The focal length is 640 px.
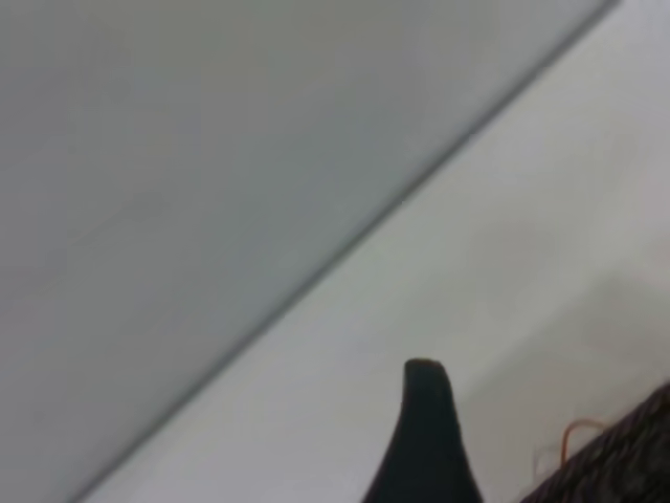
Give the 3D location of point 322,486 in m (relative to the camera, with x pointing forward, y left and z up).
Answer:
(0.517, 0.015, -0.182)

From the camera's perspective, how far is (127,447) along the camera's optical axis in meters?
0.593

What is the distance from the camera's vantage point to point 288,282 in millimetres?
635

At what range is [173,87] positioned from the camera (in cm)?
42.6

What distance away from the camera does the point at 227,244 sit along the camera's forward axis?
0.550m

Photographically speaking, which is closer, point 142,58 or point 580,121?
point 142,58

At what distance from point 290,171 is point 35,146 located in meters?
0.204

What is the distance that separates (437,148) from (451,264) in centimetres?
12.8

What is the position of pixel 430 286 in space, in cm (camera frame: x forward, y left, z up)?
(58.2, -8.1, -2.5)

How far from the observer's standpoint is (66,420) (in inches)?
22.21

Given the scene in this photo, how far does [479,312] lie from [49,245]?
34.3 cm

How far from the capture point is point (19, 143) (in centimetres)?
38.9

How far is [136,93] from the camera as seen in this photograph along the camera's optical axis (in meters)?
0.414

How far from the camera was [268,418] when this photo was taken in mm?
554

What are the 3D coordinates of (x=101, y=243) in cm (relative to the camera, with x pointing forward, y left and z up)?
(47.2, 17.6, 1.1)

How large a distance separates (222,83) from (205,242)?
14.3 centimetres

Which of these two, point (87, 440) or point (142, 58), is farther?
point (87, 440)

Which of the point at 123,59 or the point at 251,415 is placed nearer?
the point at 123,59

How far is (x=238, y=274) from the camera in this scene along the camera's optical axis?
0.582 metres

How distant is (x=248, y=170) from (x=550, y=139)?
0.294 meters

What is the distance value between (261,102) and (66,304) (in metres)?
0.212
